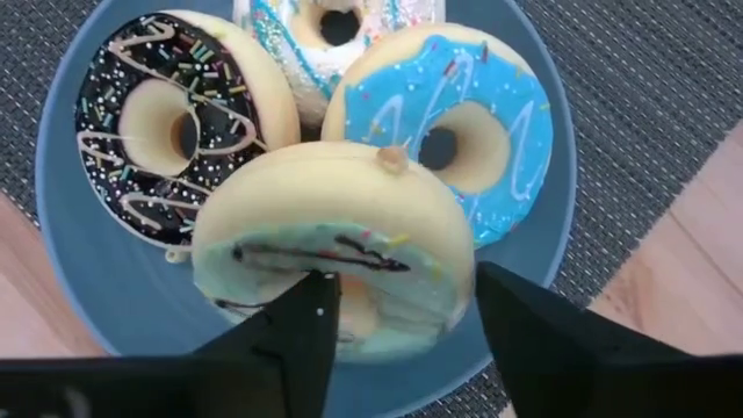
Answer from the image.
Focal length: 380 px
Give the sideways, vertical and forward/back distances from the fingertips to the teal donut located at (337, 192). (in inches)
1 in left, 1 in up and 0 in back to reach the teal donut located at (337, 192).

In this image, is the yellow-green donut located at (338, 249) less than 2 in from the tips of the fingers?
yes

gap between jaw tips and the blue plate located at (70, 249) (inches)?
Around 5 in to the blue plate located at (70, 249).

